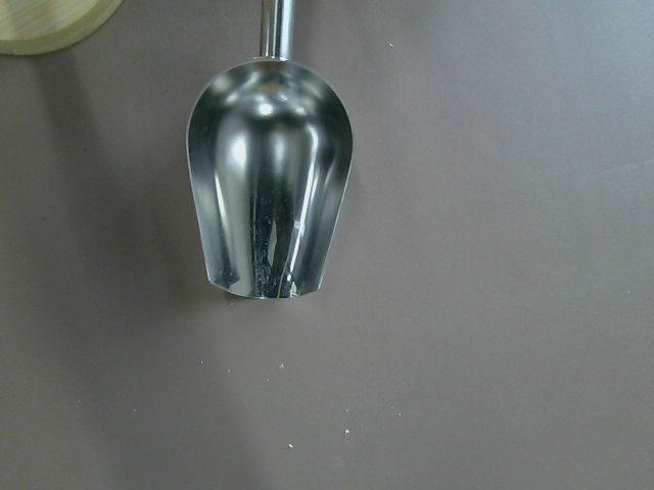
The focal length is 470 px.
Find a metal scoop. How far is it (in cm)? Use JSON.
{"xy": [269, 133], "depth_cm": 28.6}
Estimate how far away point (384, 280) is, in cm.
32.4
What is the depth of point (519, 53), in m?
0.325
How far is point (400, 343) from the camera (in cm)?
32.6
